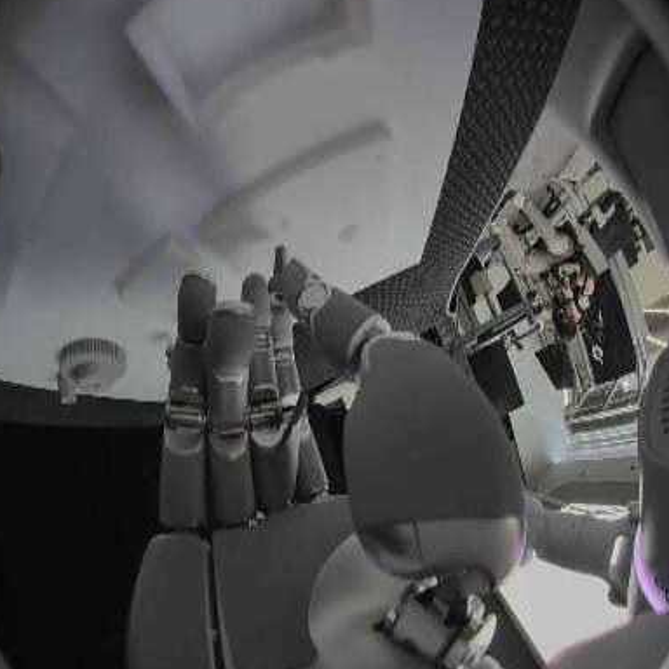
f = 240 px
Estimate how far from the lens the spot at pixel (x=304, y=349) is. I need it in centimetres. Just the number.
34.7

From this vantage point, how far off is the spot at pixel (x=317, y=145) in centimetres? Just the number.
10.3

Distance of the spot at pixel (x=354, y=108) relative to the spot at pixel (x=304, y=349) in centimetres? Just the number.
28.1

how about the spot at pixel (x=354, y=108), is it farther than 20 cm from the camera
no

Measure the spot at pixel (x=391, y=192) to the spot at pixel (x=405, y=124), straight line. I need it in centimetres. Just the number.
4.3

